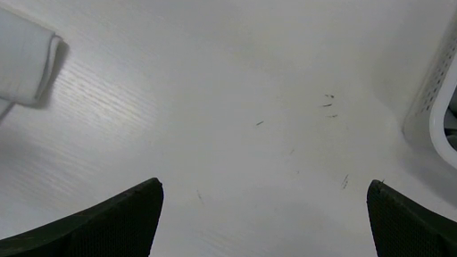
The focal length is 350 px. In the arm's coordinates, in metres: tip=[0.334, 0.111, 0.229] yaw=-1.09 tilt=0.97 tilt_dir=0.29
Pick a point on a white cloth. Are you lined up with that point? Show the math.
White cloth: at (20, 48)
Where the gripper would land if lowered vertically: (216, 175)
Gap right in the picture ≈ -0.179 m
Gap up in the picture ≈ 0.114 m
Picture right, in the arm's axes = (cos(yaw), sin(yaw)) = (cos(-1.09), sin(-1.09)) = (0.462, -0.887)
Picture up, in the arm's axes = (-sin(yaw), cos(yaw)) = (0.887, 0.462)
Move = gap right · picture right + gap up · picture up = -0.179 · (0.462, -0.887) + 0.114 · (0.887, 0.462) = (0.018, 0.211) m
Target = tip + move = (0.334, 0.111) + (0.018, 0.211) = (0.352, 0.322) m
Distance to move = √(0.018² + 0.211²) = 0.212 m
Lined up (within 0.02 m)? 0.212 ≥ 0.02, so no
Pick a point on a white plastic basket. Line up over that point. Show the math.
White plastic basket: at (425, 127)
Where the gripper would land if lowered vertically: (216, 175)
Gap right in the picture ≈ 0.193 m
Gap up in the picture ≈ 0.048 m
Picture right, in the arm's axes = (cos(yaw), sin(yaw)) = (cos(-1.09), sin(-1.09)) = (0.462, -0.887)
Picture up, in the arm's axes = (-sin(yaw), cos(yaw)) = (0.887, 0.462)
Move = gap right · picture right + gap up · picture up = 0.193 · (0.462, -0.887) + 0.048 · (0.887, 0.462) = (0.132, -0.149) m
Target = tip + move = (0.334, 0.111) + (0.132, -0.149) = (0.466, -0.038) m
Distance to move = √(0.132² + (-0.149)²) = 0.199 m
Already lined up (within 0.02 m)? 0.199 ≥ 0.02, so no
